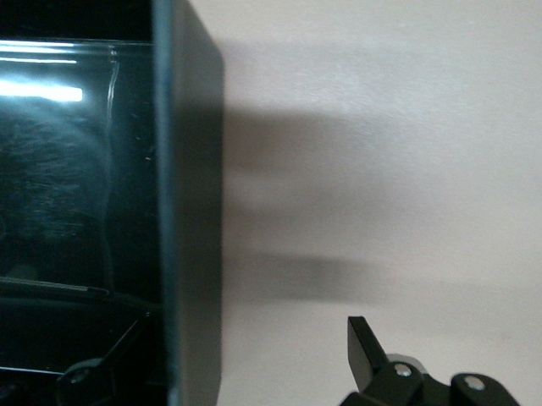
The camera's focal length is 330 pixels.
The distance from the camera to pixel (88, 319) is 9.0 in.
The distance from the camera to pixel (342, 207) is 7.7 in.
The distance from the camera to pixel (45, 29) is 6.9 in.
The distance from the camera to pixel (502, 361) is 8.3 in.
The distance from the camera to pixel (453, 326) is 8.2 in.
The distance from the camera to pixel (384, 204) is 7.6 in.
